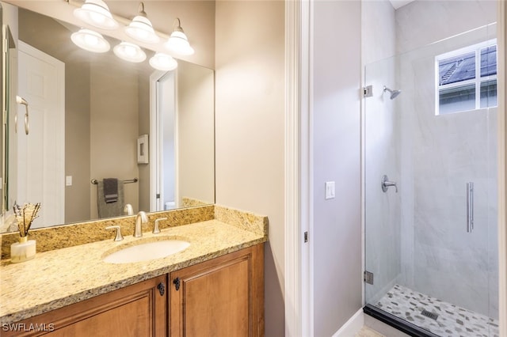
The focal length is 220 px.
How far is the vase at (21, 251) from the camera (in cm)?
90.9
